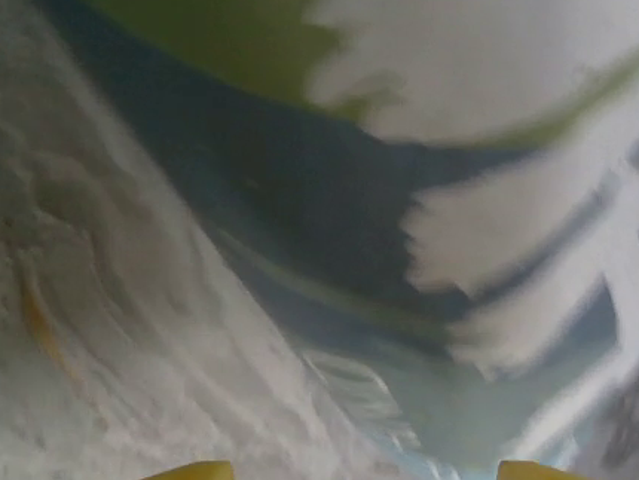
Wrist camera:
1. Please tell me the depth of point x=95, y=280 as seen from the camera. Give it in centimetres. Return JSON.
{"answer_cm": 10.3}
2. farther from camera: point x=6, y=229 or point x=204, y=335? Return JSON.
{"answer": "point x=204, y=335"}
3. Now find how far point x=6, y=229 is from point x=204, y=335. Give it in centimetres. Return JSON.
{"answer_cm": 4.5}
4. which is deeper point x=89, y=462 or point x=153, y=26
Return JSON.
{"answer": "point x=89, y=462"}
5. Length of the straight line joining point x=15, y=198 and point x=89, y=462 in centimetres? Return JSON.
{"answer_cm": 5.9}
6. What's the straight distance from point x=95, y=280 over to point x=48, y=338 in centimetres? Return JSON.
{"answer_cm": 1.3}
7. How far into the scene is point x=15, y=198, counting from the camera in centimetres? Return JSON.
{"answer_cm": 9.0}
